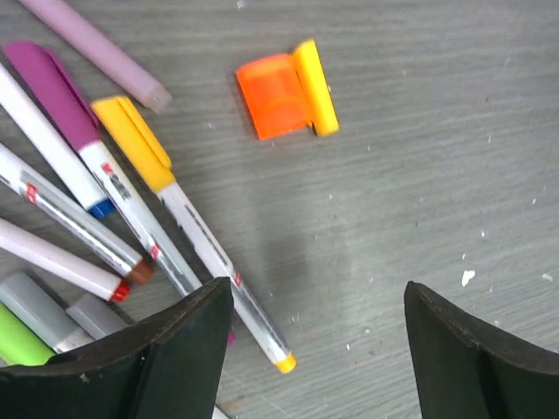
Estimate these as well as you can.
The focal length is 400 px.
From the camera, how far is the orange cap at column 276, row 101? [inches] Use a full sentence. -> The camera sees the orange cap at column 276, row 101 at a depth of 6.8 inches.
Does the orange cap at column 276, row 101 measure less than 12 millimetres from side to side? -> No.
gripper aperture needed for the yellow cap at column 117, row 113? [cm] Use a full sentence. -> The yellow cap at column 117, row 113 is roughly 1.4 centimetres across.
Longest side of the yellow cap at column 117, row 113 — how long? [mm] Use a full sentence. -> Taking its longest dimension, the yellow cap at column 117, row 113 measures about 40 millimetres.
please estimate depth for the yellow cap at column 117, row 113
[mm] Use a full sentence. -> The camera is separated from the yellow cap at column 117, row 113 by 154 millimetres.
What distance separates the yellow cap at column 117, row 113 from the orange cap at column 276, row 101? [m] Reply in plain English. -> Straight-line distance, the yellow cap at column 117, row 113 to the orange cap at column 276, row 101: 0.064 metres.
